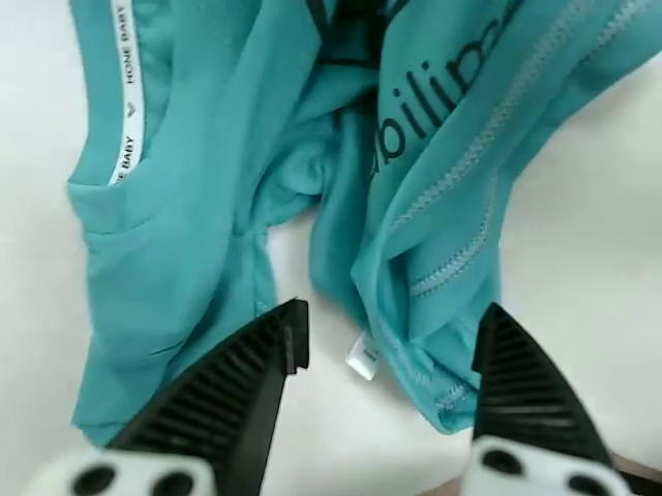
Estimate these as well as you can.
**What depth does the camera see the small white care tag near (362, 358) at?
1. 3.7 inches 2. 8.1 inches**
2. 8.1 inches

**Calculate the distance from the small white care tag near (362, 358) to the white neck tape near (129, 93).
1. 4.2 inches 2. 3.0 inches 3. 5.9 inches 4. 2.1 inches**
3. 5.9 inches

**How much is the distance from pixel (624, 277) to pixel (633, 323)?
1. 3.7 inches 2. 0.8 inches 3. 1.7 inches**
2. 0.8 inches

